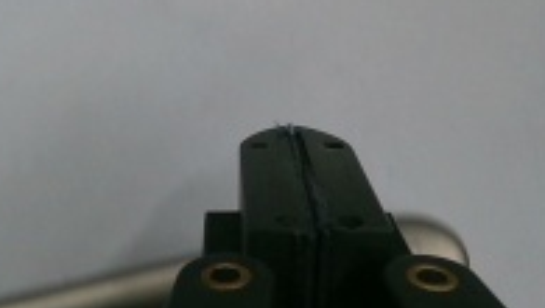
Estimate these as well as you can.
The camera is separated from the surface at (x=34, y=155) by 14 cm.
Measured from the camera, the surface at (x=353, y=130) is 16 cm away.
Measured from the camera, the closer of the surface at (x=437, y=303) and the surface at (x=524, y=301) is the surface at (x=437, y=303).
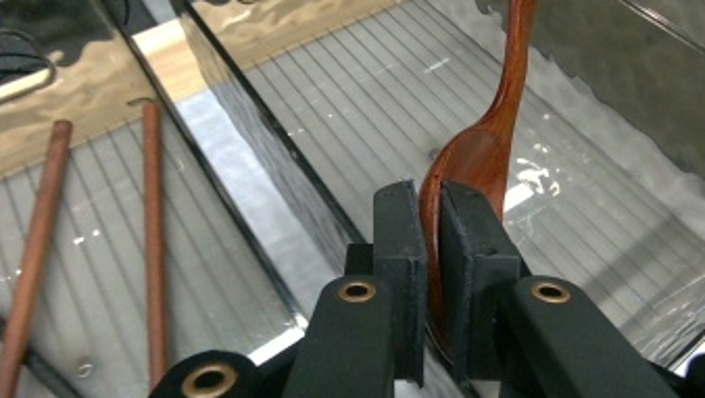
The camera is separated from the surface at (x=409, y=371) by 8 cm.
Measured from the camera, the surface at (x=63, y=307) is 20 cm away.
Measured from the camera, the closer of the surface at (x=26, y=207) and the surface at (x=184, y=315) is the surface at (x=184, y=315).
